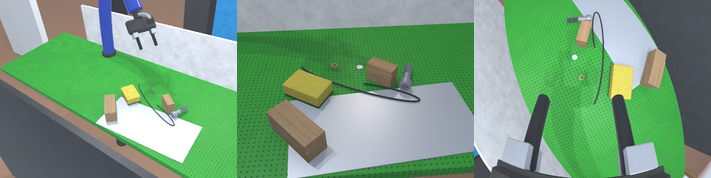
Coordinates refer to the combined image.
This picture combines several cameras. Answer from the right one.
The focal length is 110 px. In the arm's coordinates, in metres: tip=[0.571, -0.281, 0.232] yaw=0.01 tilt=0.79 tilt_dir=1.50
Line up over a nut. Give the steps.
Nut: at (583, 76)
Going straight down, the gripper lands at: (580, 90)
Offset right in the image ≈ 0.008 m
Offset up in the image ≈ 0.045 m
Image right, in the arm's axes = (cos(yaw), sin(yaw)) = (cos(0.01), sin(0.01)) = (1.000, 0.010)
Image up, in the arm's axes = (-sin(yaw), cos(yaw)) = (-0.010, 1.000)
Move = offset right × image right + offset up × image up = 0.008 × (1.000, 0.010) + 0.045 × (-0.010, 1.000) = (0.008, 0.045) m
New position = tip + move = (0.571, -0.281) + (0.008, 0.045) = (0.579, -0.236) m
Distance to move = √(0.008² + 0.045²) = 0.046 m
Lined up already (within 0.02 m)? 0.046 ≥ 0.02, so no
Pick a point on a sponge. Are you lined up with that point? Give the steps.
Sponge: at (621, 81)
Going straight down, the gripper lands at: (580, 90)
Offset right in the image ≈ 0.121 m
Offset up in the image ≈ 0.027 m
Image right, in the arm's axes = (cos(yaw), sin(yaw)) = (cos(0.01), sin(0.01)) = (1.000, 0.010)
Image up, in the arm's axes = (-sin(yaw), cos(yaw)) = (-0.010, 1.000)
Move = offset right × image right + offset up × image up = 0.121 × (1.000, 0.010) + 0.027 × (-0.010, 1.000) = (0.121, 0.028) m
New position = tip + move = (0.571, -0.281) + (0.121, 0.028) = (0.692, -0.253) m
Distance to move = √(0.121² + 0.028²) = 0.124 m
Lined up (within 0.02 m)? 0.124 ≥ 0.02, so no
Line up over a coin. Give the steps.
Coin: at (574, 57)
Going straight down, the gripper lands at: (580, 90)
Offset right in the image ≈ -0.019 m
Offset up in the image ≈ 0.107 m
Image right, in the arm's axes = (cos(yaw), sin(yaw)) = (cos(0.01), sin(0.01)) = (1.000, 0.010)
Image up, in the arm's axes = (-sin(yaw), cos(yaw)) = (-0.010, 1.000)
Move = offset right × image right + offset up × image up = -0.019 × (1.000, 0.010) + 0.107 × (-0.010, 1.000) = (-0.020, 0.107) m
New position = tip + move = (0.571, -0.281) + (-0.020, 0.107) = (0.551, -0.174) m
Distance to move = √((-0.020)² + 0.107²) = 0.109 m
Lined up already (within 0.02 m)? 0.109 ≥ 0.02, so no
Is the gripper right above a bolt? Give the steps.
Bolt: at (580, 19)
Going straight down, the gripper lands at: (580, 90)
Offset right in the image ≈ -0.005 m
Offset up in the image ≈ 0.239 m
Image right, in the arm's axes = (cos(yaw), sin(yaw)) = (cos(0.01), sin(0.01)) = (1.000, 0.010)
Image up, in the arm's axes = (-sin(yaw), cos(yaw)) = (-0.010, 1.000)
Move = offset right × image right + offset up × image up = -0.005 × (1.000, 0.010) + 0.239 × (-0.010, 1.000) = (-0.007, 0.239) m
New position = tip + move = (0.571, -0.281) + (-0.007, 0.239) = (0.564, -0.042) m
Distance to move = √((-0.007)² + 0.239²) = 0.239 m
Lined up (within 0.02 m)? 0.239 ≥ 0.02, so no
